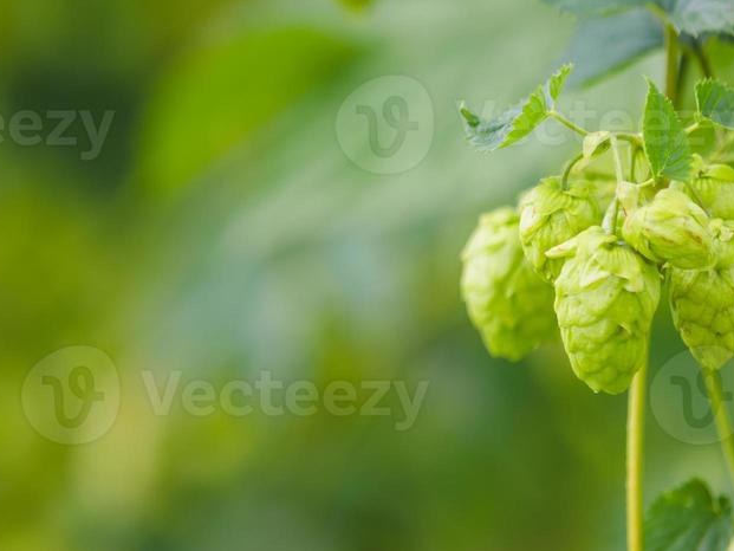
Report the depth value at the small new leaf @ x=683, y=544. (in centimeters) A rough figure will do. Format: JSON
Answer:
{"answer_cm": 43}
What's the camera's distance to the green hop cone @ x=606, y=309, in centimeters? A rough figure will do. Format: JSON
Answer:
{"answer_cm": 37}
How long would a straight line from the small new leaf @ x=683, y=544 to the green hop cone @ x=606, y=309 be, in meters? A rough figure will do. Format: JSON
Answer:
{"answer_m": 0.09}
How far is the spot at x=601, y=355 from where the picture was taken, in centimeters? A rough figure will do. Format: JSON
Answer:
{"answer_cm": 37}
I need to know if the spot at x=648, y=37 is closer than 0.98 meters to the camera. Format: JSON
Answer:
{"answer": true}
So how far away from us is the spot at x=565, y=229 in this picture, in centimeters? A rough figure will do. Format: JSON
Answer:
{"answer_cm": 38}
